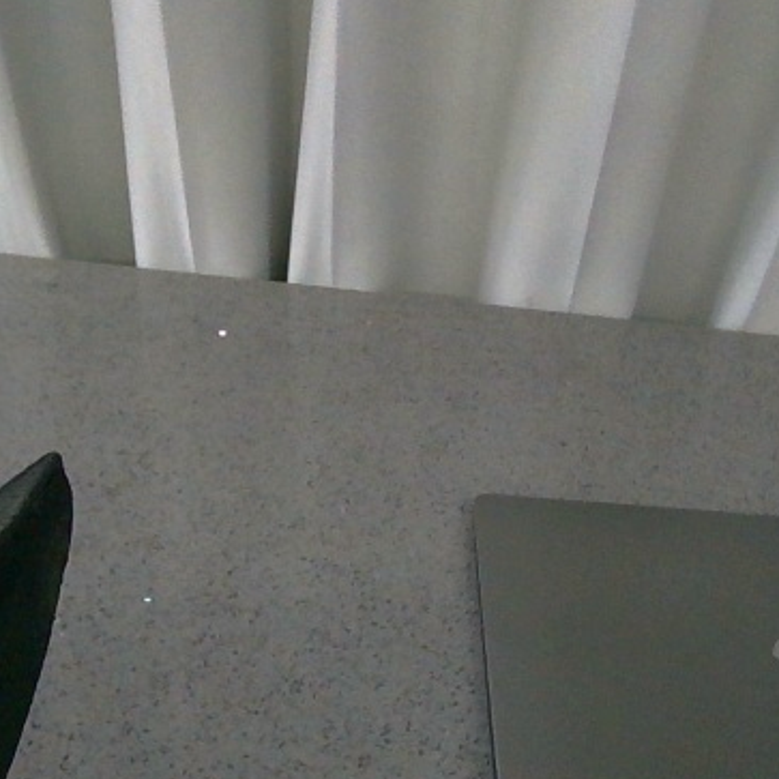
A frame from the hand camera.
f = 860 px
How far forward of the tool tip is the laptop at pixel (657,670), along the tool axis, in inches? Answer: ~7.2 inches.
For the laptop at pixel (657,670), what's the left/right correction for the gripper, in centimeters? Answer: 14.0 centimeters right.
